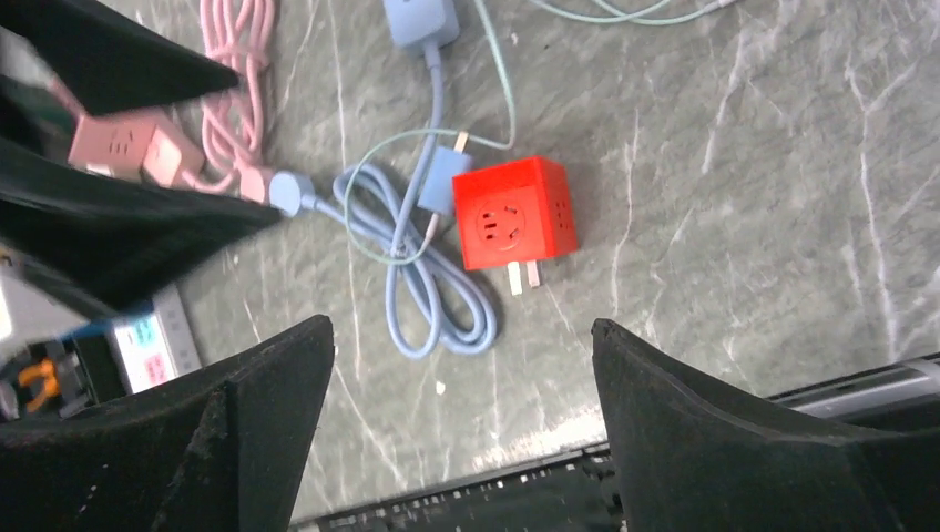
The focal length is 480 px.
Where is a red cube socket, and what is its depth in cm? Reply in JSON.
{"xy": [510, 196], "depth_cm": 28.1}
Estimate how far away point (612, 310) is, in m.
0.320
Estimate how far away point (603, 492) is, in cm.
32.7
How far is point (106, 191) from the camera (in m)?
0.163
